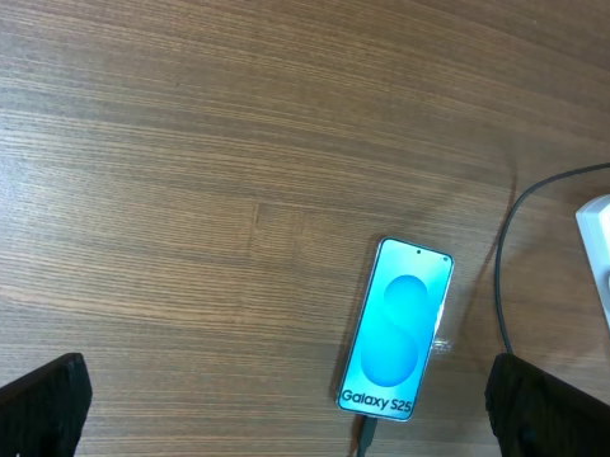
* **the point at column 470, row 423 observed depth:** 37.6 cm
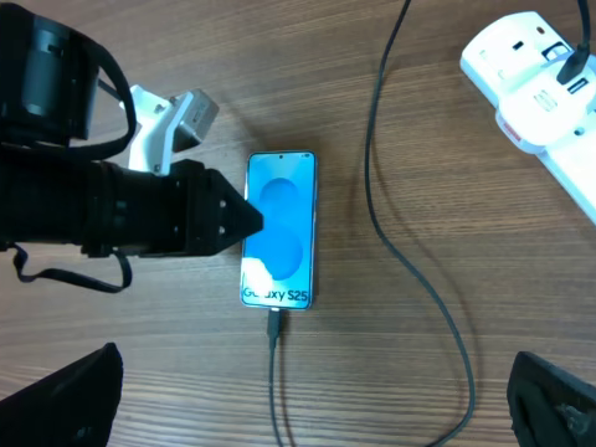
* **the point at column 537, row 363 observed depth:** 8.3 cm
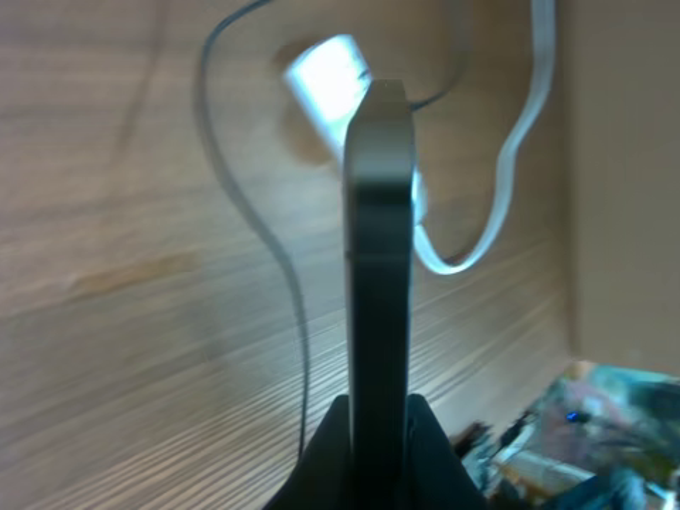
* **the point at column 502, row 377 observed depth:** 71.3 cm
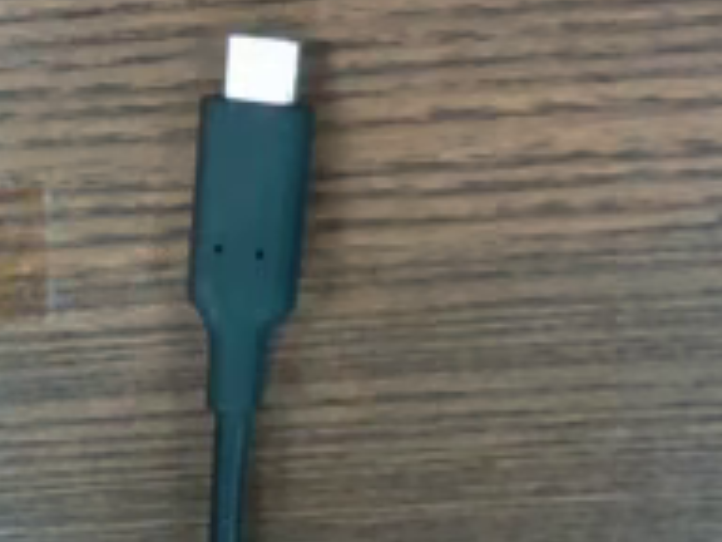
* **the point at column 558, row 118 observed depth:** 13.8 cm
